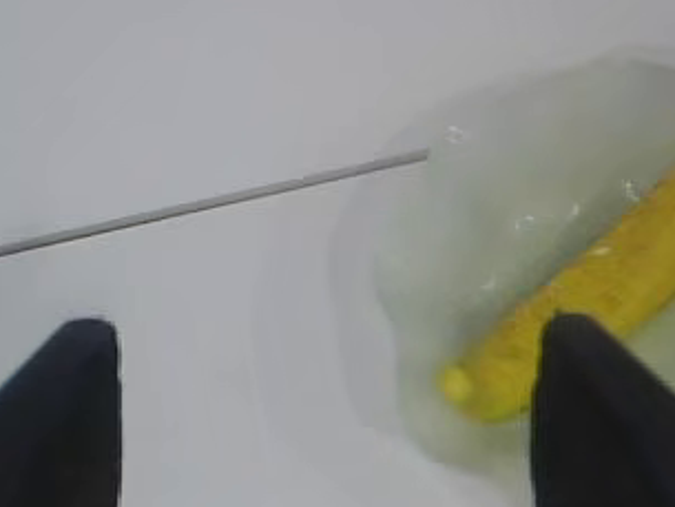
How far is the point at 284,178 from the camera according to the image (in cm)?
56.2

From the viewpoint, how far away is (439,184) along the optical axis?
1.609 feet

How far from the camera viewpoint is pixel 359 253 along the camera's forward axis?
539 millimetres

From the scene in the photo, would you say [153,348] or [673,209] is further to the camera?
[153,348]

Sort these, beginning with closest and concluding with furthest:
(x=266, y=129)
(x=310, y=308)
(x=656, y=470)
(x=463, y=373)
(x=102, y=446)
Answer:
(x=656, y=470) → (x=102, y=446) → (x=463, y=373) → (x=310, y=308) → (x=266, y=129)

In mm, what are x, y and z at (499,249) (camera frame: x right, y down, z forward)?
(75, -2, 513)

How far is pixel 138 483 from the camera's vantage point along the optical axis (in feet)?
1.695

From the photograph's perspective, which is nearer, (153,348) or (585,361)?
(585,361)

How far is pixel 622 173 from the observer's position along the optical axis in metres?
0.507

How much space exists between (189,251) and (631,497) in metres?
0.475

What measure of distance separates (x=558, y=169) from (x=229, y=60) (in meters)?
0.196

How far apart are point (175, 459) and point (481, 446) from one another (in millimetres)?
147

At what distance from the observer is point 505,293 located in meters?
0.509

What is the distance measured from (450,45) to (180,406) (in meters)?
0.232

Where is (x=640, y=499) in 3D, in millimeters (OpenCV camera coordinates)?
(24, 19, 91)

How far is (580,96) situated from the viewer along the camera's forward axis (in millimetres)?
493

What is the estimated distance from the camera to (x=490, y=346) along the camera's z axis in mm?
457

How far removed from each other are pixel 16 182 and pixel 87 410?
1.671 ft

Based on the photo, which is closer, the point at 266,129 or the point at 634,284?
the point at 634,284

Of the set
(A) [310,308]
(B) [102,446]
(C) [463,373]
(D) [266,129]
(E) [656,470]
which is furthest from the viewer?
(D) [266,129]

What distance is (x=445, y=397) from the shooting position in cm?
41.8

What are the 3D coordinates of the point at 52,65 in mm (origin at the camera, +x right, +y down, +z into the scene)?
(-165, -108, 615)

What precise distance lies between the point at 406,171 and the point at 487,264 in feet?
0.231
